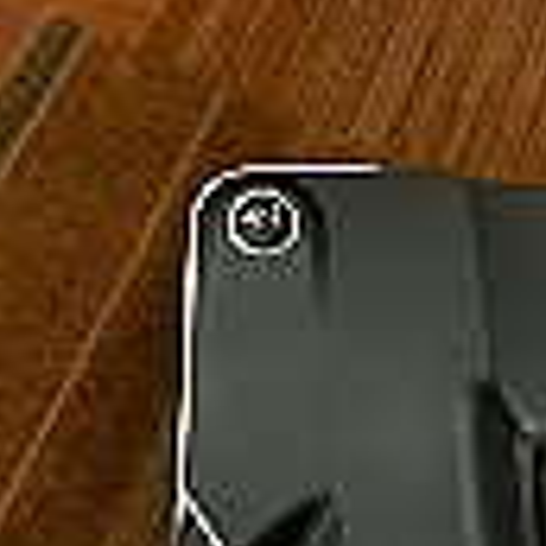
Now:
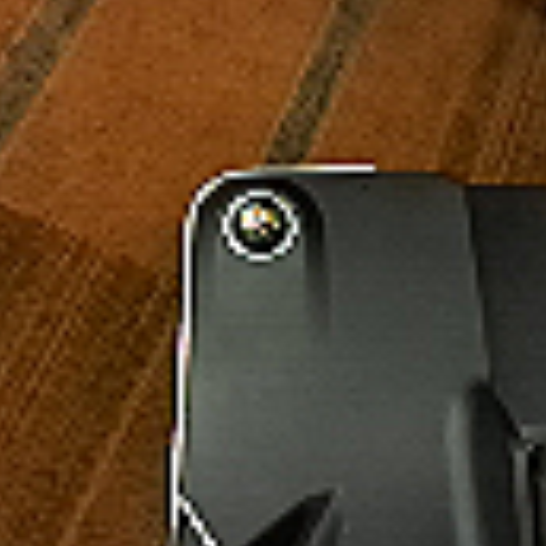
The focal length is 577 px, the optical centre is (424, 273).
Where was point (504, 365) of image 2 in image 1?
[507, 362]
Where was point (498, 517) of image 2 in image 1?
[501, 514]
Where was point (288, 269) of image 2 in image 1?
[291, 266]
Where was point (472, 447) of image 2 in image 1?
[476, 444]
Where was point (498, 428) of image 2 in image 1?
[504, 428]
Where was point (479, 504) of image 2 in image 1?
[482, 501]
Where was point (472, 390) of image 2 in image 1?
[476, 387]
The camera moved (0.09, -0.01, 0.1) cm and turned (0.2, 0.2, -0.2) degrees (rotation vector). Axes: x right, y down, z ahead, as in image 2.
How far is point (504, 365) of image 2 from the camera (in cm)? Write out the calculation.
In image 1: (507, 362)
Lens distortion: small
Corrected for the turn = (507, 362) rotated by (-0.2, -0.2, 0.2) degrees = (505, 364)
Shift in x = 505 - 504 = 1 px, too small to triangulate
Depth by eye: about 47.2 cm
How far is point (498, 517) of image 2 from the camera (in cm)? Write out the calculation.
In image 1: (501, 514)
Lens distortion: small
Corrected for the turn = (501, 514) rotated by (-0.2, -0.2, 0.2) degrees = (498, 517)
Shift in x = 498 - 498 = 0 px, too small to triangulate
Depth by eye: about 40.3 cm
